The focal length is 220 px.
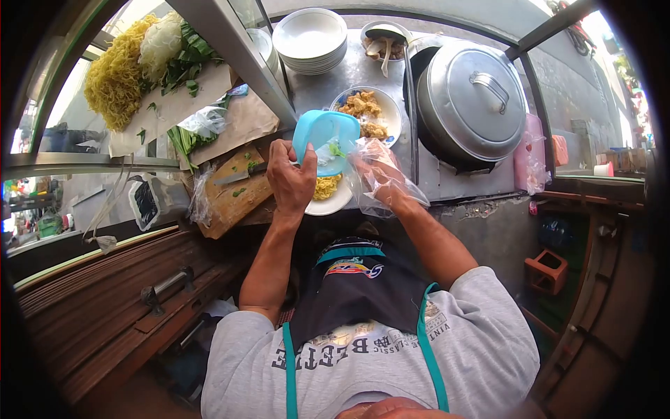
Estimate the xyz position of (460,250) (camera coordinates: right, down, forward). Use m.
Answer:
(0.228, 0.083, 0.330)

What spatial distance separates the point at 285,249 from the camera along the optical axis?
14.66 inches

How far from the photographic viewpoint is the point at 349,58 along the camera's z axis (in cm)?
51.8

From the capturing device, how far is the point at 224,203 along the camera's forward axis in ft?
1.762

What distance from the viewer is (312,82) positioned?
53.1 cm

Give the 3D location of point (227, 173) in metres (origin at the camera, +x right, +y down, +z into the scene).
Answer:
(-0.285, -0.083, 0.529)

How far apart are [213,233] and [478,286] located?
2.072ft

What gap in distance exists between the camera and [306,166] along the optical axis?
1.105 feet

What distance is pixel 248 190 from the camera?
532 millimetres

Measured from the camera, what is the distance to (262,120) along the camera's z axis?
1.634 ft

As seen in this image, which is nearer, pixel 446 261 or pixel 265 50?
pixel 446 261

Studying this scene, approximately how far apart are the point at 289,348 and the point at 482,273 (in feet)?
1.062

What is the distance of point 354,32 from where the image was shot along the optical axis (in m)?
0.497

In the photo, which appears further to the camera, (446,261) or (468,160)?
(468,160)

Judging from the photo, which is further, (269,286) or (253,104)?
(253,104)

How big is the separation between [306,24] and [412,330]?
2.305 ft

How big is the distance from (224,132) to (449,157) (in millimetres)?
624

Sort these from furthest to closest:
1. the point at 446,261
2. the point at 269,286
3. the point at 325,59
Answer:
the point at 325,59, the point at 269,286, the point at 446,261

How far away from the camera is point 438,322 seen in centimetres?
20.7

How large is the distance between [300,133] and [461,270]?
370 mm

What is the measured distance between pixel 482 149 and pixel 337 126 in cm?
37.3

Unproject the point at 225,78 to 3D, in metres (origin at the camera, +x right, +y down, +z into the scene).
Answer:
(-0.150, -0.176, 0.234)

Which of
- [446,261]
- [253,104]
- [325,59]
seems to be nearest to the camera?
[446,261]
